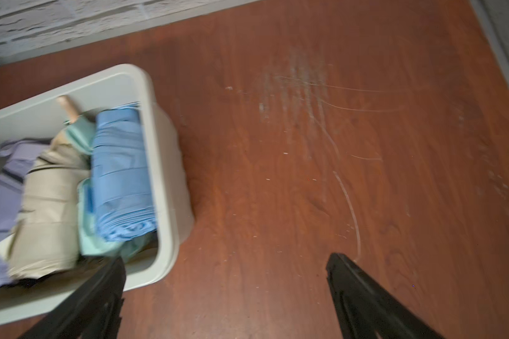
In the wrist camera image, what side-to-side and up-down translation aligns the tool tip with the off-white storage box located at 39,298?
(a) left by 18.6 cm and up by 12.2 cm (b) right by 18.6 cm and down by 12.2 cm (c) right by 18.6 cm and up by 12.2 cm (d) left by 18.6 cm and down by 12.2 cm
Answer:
(d) left by 18.6 cm and down by 12.2 cm
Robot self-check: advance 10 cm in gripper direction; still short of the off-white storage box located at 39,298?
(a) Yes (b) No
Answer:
(b) No
